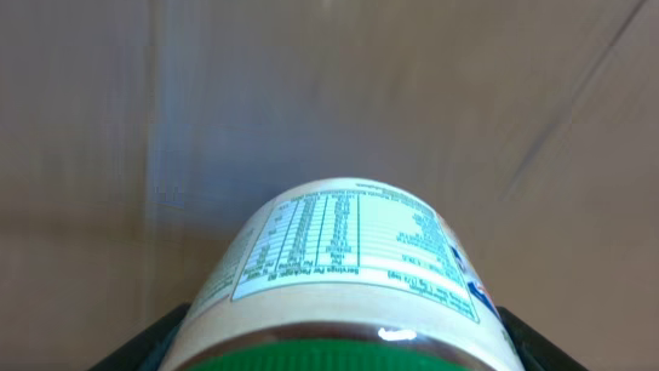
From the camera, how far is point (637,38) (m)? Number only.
0.133
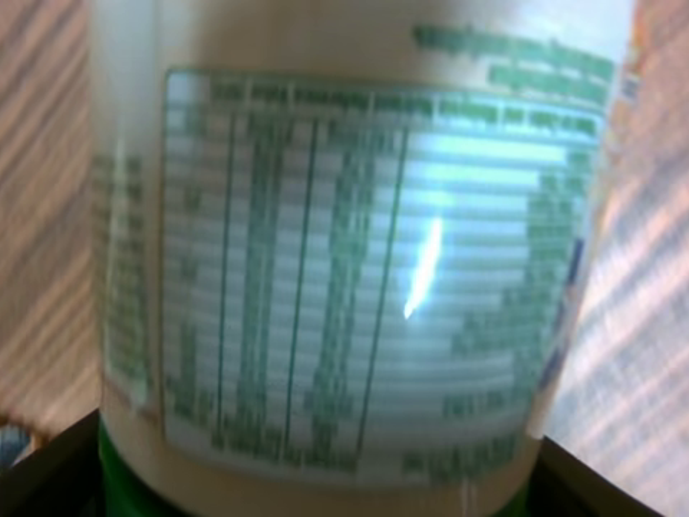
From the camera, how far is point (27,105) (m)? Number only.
0.096
